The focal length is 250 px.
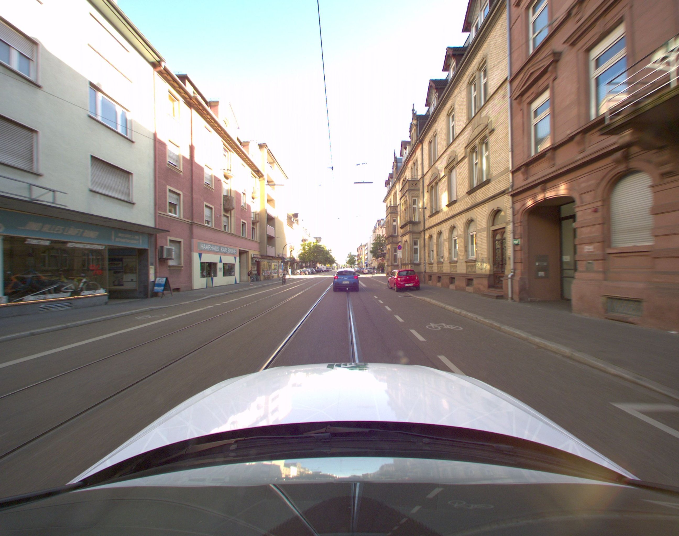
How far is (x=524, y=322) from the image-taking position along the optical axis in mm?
6579

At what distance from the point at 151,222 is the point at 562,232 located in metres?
20.1

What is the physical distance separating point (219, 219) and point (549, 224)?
2292 centimetres

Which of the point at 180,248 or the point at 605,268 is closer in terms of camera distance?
the point at 605,268

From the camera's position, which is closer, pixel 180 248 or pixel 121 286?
pixel 121 286

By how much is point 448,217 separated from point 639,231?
10972 millimetres

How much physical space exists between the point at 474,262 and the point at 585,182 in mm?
6745

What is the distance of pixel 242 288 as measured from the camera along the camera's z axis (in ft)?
67.8

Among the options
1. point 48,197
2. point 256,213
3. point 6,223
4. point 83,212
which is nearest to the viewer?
point 6,223

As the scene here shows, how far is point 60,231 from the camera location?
987cm

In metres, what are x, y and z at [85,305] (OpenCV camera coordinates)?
(-10.98, 1.62, 10.80)

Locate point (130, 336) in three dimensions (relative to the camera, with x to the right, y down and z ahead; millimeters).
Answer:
(-5042, 1630, 5996)

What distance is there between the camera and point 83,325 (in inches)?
303

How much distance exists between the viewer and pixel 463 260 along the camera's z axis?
48.8ft

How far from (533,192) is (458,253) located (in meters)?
6.49

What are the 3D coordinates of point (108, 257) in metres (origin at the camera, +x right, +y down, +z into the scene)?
(-13.49, -0.51, 14.53)

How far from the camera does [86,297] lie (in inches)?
424

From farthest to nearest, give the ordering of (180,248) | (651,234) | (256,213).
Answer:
(256,213)
(180,248)
(651,234)

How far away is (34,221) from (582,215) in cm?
1800

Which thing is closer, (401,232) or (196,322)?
(196,322)

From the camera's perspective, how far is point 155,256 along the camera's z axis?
48.4 feet

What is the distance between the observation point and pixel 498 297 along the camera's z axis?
10.9m

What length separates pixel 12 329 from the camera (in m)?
6.72
